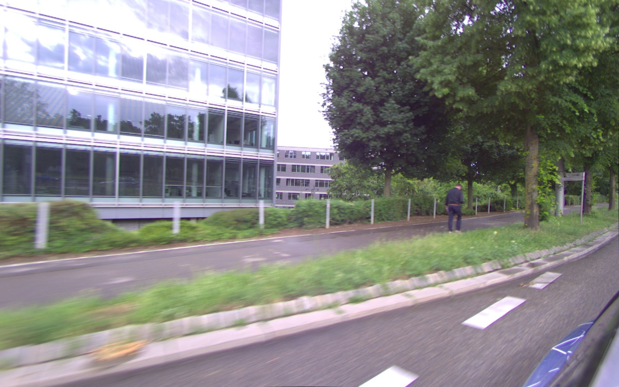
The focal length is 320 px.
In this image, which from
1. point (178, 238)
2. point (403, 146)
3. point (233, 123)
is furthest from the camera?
point (233, 123)

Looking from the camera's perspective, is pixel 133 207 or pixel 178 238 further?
pixel 133 207

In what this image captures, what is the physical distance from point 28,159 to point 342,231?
19.7 m

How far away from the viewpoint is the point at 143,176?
22.1 m

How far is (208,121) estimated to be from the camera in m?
29.0

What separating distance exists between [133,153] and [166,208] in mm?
4199

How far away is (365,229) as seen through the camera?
1135 cm

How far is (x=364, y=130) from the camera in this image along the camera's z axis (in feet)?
46.6

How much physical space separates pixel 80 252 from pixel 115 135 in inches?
685

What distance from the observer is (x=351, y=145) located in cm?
1708

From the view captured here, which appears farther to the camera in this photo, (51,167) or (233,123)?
(233,123)

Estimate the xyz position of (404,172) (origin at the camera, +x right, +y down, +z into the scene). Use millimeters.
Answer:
(4944, -840, 15896)

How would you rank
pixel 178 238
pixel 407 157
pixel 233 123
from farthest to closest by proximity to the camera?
1. pixel 233 123
2. pixel 407 157
3. pixel 178 238

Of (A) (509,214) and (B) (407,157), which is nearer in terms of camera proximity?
(B) (407,157)

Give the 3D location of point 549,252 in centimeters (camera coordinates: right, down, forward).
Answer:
(576, 142, 756)

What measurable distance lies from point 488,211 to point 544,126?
36.5 ft

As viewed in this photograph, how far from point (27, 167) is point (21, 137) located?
1.73 m

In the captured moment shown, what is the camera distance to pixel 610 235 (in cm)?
1149

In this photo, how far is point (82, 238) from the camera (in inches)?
260

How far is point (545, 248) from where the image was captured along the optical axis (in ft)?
24.7

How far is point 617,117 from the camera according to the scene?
36.4 feet

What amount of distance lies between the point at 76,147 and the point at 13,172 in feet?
11.8

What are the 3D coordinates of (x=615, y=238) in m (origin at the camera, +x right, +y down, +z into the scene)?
(11.27, 1.68, 11.61)
